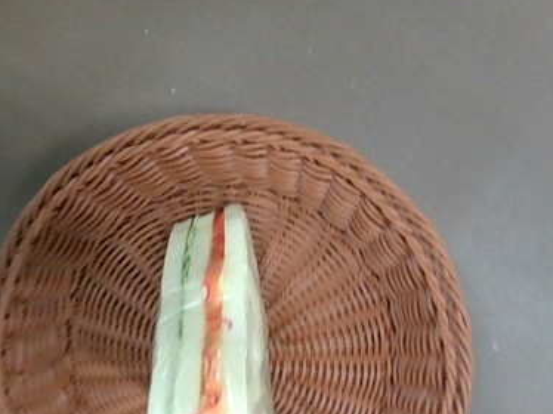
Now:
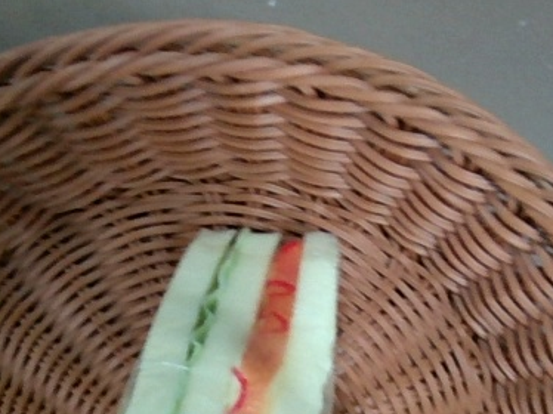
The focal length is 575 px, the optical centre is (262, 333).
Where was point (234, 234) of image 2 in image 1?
[191, 220]
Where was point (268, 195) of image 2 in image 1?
[204, 194]
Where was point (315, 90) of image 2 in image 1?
[200, 140]
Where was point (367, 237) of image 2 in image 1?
[263, 197]
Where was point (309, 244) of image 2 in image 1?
[227, 212]
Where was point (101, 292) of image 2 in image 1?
[136, 274]
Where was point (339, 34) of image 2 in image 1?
[215, 94]
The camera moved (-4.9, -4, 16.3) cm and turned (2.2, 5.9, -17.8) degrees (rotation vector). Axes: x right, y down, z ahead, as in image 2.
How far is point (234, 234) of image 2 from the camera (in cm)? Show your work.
Match in image 1: (191, 220)
Lens distortion: small
Corrected for the turn = (191, 220) rotated by (-2.2, -5.9, 17.8) degrees = (167, 215)
Shift in x = 167 - 234 = -67 px
Pixels from centre = 167 - 262 = -95 px
Depth = (focal length × move right - pixels from centre × move ahead) / shift = (575 × (-4.9) - (-95) × 16.3) / (-67) = (-2817.5 - (-1548.5)) / (-67) = -1269 / (-67) = 18.9 cm
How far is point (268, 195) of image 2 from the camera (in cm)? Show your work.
Match in image 1: (204, 194)
Lens distortion: small
Corrected for the turn = (204, 194) rotated by (-2.2, -5.9, 17.8) degrees = (187, 195)
Shift in x = 187 - 268 = -81 px
Pixels from centre = 187 - 262 = -75 px
Depth = (focal length × move right - pixels from centre × move ahead) / shift = (575 × (-4.9) - (-75) × 16.3) / (-81) = (-2817.5 - (-1222.5)) / (-81) = -1595 / (-81) = 19.7 cm
